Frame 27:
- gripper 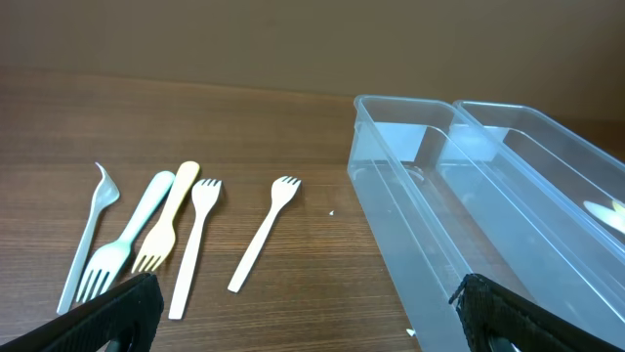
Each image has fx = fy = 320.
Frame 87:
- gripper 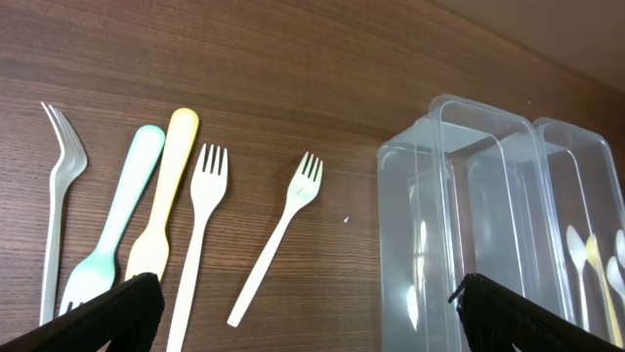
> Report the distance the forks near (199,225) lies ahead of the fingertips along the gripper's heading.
Around 136 millimeters to go.
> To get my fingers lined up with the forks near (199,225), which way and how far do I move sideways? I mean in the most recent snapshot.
My estimate is 89 millimeters left.
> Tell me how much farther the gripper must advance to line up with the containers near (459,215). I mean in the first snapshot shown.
Roughly 249 millimeters.
